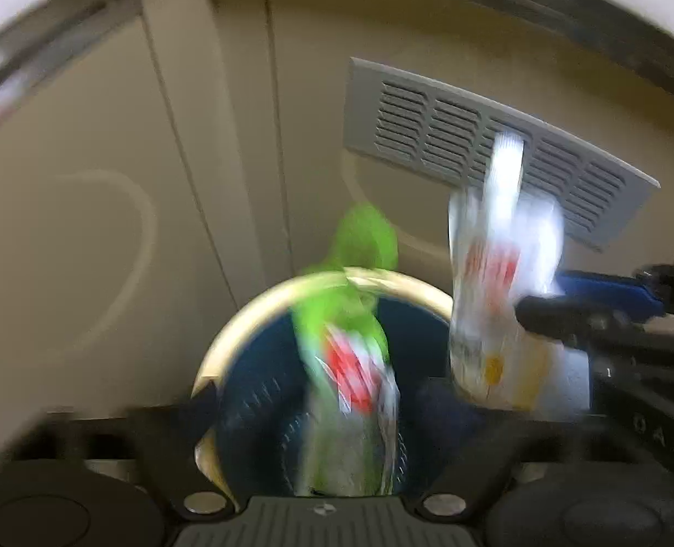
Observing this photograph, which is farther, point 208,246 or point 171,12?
point 208,246

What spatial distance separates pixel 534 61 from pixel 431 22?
64 mm

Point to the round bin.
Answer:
(227,337)

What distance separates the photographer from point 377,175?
0.320m

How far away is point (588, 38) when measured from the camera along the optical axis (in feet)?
0.532

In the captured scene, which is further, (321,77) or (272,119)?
(272,119)

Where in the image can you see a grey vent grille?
(485, 149)

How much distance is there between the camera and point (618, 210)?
0.236 metres

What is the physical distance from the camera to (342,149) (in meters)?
0.313

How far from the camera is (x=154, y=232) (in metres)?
0.288

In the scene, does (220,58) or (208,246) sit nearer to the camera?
(220,58)

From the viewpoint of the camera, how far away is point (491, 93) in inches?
8.71

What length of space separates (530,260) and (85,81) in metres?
0.240

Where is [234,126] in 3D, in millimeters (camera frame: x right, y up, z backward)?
(-90, 130, -336)

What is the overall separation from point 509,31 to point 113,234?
277 millimetres

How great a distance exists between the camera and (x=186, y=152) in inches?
11.43

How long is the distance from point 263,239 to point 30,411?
12.51 inches

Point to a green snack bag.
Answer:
[348,337]

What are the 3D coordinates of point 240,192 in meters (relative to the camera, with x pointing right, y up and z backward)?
(-0.097, 0.082, -0.396)

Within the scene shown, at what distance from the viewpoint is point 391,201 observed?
13.29 inches
